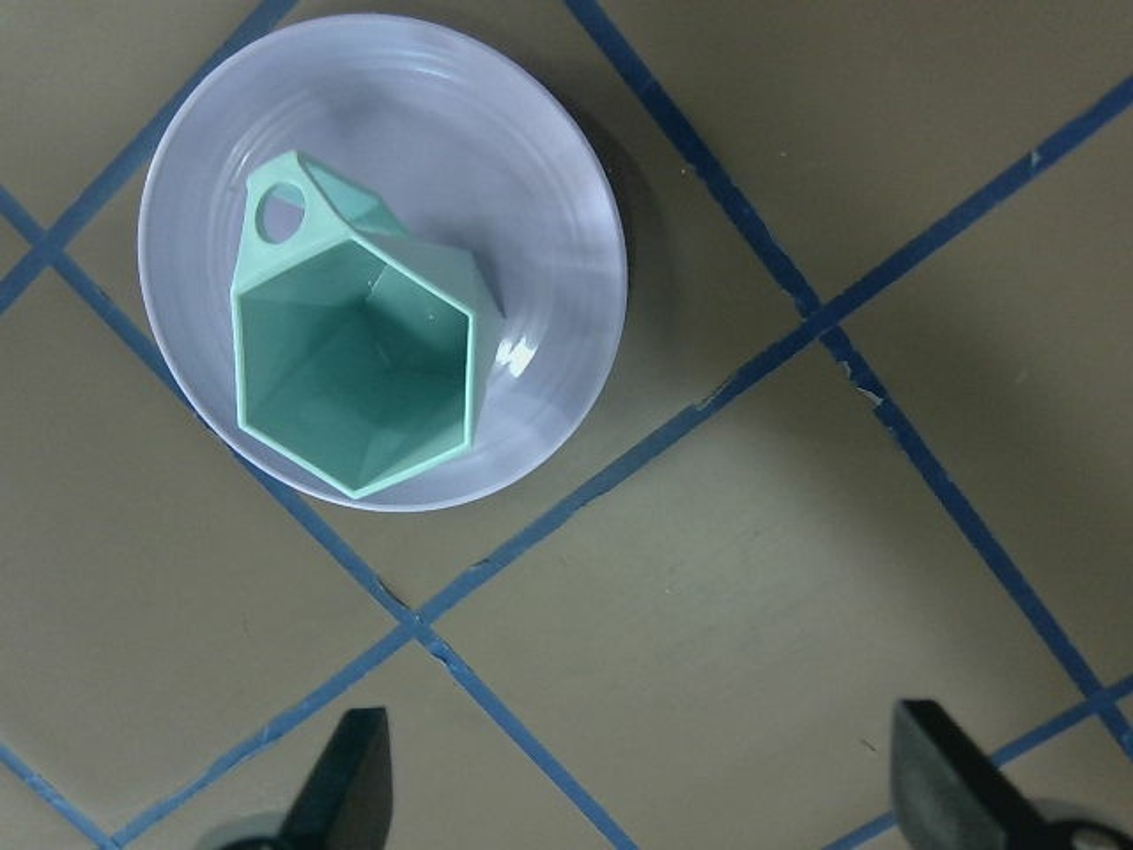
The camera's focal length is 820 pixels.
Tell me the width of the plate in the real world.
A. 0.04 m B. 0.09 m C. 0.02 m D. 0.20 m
D
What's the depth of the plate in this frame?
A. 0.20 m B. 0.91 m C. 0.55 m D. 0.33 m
D
